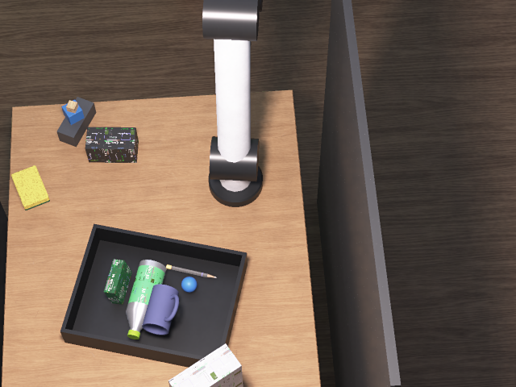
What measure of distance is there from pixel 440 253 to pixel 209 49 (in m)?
1.114

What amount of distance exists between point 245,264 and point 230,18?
689 mm

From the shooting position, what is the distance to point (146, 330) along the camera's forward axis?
2.930 m

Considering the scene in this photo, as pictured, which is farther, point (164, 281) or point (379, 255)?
point (164, 281)

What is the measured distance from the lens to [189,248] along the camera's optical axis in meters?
2.980

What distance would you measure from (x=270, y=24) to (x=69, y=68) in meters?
0.736

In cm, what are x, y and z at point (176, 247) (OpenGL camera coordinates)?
(-20.7, -13.9, -299.1)

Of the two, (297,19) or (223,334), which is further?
(297,19)

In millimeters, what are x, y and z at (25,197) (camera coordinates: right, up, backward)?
(-612, -10, -3087)

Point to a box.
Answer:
(118, 281)

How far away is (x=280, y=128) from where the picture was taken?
3209mm

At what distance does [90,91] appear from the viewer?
4112 mm

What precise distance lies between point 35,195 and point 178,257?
41.8cm

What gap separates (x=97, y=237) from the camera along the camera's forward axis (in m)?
3.023

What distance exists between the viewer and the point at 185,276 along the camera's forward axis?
2999mm

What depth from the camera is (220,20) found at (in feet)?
8.443

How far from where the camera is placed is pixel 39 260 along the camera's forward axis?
9.938 ft

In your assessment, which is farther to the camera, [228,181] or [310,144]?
[310,144]
